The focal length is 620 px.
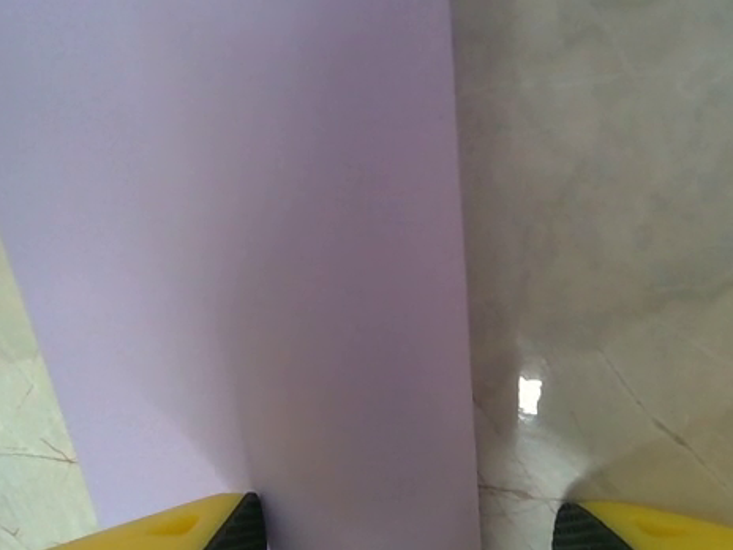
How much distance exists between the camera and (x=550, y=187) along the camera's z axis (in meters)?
0.070

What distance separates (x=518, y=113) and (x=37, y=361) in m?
0.103

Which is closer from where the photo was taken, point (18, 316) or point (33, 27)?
point (33, 27)

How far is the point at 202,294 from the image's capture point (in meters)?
0.097

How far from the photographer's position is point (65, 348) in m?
0.117

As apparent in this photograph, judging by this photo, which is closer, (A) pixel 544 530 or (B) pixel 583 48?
(B) pixel 583 48

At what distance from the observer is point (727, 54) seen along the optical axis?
0.192ft

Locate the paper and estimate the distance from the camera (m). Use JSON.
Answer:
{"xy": [228, 225], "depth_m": 0.090}

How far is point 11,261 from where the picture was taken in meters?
0.115

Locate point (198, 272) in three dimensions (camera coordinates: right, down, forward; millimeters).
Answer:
(-25, 0, 96)

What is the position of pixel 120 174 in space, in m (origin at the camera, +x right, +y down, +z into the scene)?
(-0.037, -0.015, 0.096)

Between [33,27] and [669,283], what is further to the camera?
[33,27]

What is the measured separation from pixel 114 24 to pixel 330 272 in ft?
0.146

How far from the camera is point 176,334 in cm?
10.3

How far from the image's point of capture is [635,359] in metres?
0.073

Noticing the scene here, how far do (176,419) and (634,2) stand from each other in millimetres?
94

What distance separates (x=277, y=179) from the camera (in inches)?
3.32

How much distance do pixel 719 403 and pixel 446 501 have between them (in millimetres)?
41
